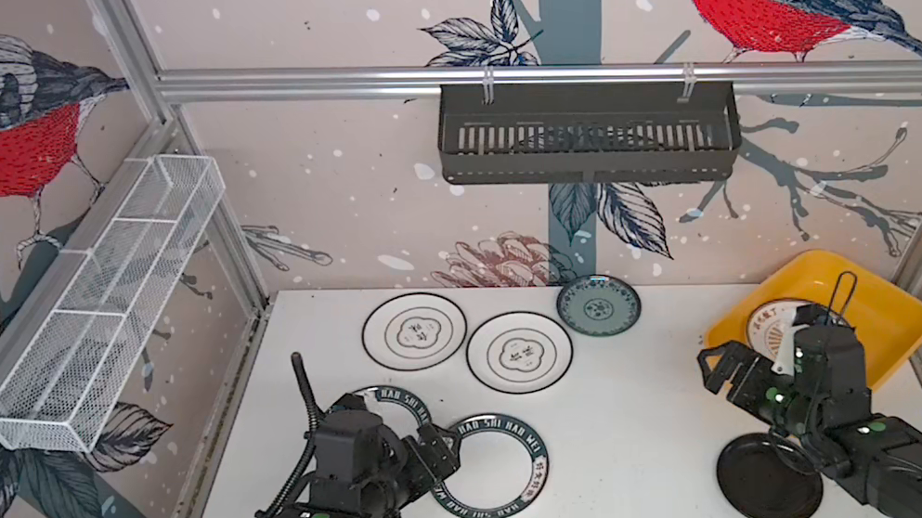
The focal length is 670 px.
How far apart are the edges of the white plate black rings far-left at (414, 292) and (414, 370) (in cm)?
15.6
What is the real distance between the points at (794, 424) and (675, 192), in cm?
53.4
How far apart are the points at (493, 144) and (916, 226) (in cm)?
75.1
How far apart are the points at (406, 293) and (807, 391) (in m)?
0.76
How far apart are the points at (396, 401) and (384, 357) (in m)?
0.10
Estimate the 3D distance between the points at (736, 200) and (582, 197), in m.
0.26
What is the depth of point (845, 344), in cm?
65.4
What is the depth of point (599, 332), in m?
1.17
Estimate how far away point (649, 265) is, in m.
1.23
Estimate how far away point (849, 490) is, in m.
0.63
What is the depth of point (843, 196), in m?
1.12
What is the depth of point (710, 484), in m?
0.98
